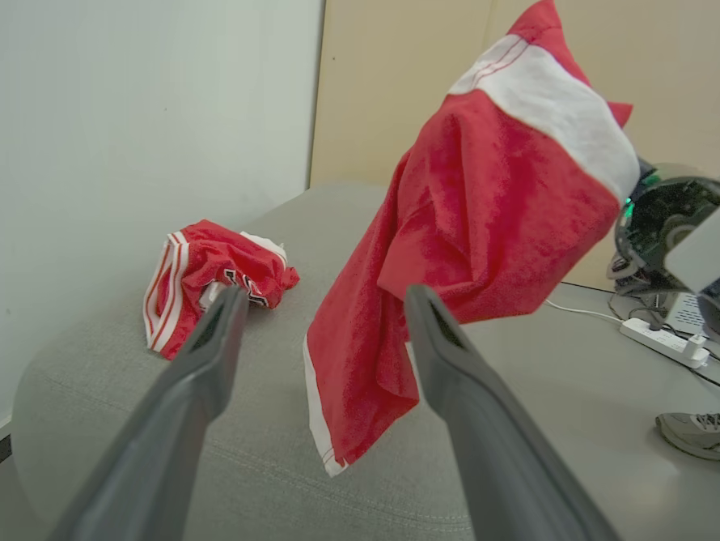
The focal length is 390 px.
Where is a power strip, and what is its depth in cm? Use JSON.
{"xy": [664, 339], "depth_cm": 108.5}
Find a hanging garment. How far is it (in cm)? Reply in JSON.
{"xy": [484, 199], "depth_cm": 16.9}
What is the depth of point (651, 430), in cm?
82.3
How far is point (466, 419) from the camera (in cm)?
7.2
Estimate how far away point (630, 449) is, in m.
0.78
